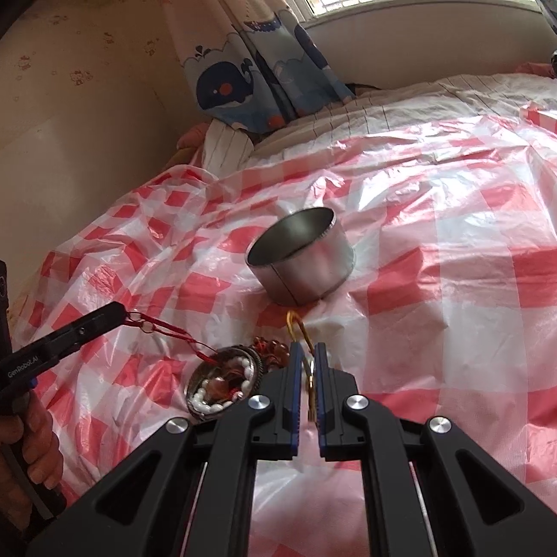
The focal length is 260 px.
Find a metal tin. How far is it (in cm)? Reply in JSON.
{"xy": [300, 258], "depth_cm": 21.5}
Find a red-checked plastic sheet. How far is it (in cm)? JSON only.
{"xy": [493, 304], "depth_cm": 13.8}
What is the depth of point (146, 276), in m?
0.427
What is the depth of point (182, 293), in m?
0.281
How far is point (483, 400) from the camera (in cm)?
10.8
